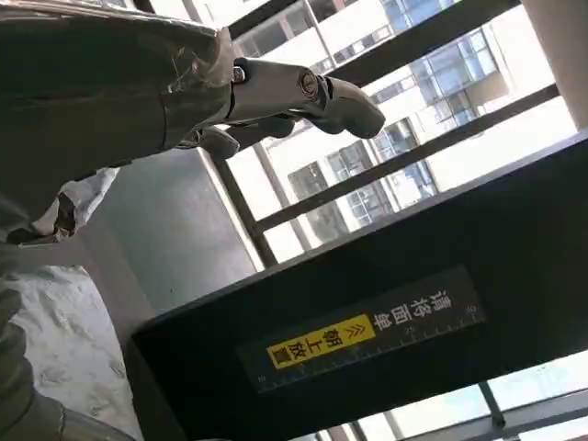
### Tell me the distance between pixel column 289, row 193 and pixel column 517, row 110. (in m) Number only.
1.13

### Is distance camera to pixel column 517, row 110 smaller than 0.7 metres?
No

### Which is at less depth: pixel column 561, row 131 or pixel column 289, row 193?
pixel column 561, row 131

### I'd like the distance from the camera to pixel column 438, row 28. (in m) Number only.
1.79

### How much farther away does pixel column 353, row 170 sit than pixel column 362, row 327 (m)? Number only.
1.73

### Give me the depth of pixel column 444, row 368. (in m) Number only.
0.30

### Say how far pixel column 353, row 170 is from pixel column 561, row 131. (in m) Number only.
0.93

